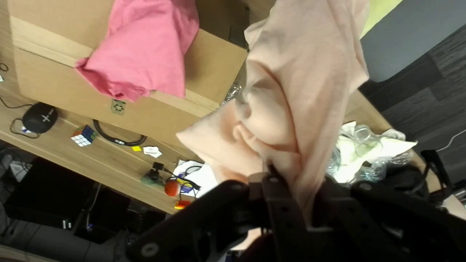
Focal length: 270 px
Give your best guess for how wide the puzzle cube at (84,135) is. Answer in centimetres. 8.6 cm
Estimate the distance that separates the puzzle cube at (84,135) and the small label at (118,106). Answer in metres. 0.510 m
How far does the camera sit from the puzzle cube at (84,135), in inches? 42.3 in
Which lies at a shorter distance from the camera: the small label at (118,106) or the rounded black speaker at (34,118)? the small label
